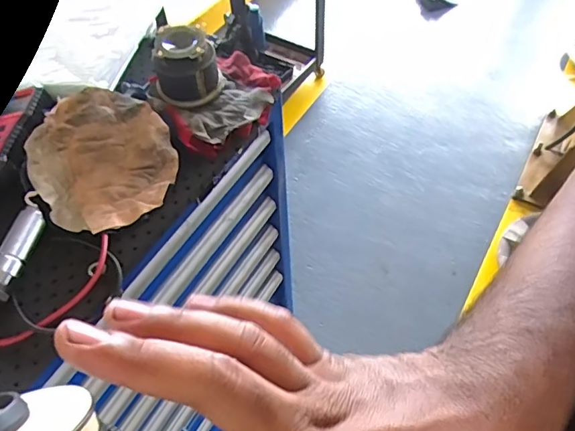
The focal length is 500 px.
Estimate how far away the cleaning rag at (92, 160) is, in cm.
53.8
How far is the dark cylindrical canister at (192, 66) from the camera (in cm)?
59.0
